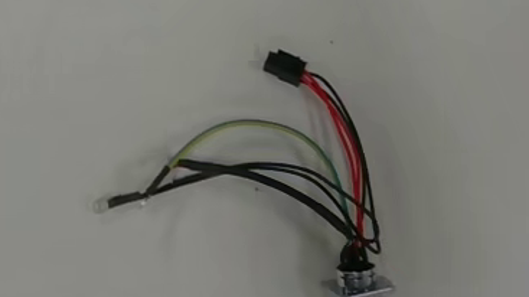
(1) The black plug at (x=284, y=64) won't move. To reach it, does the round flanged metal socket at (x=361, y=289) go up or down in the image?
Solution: up
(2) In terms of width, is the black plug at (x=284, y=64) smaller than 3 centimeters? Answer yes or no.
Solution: yes
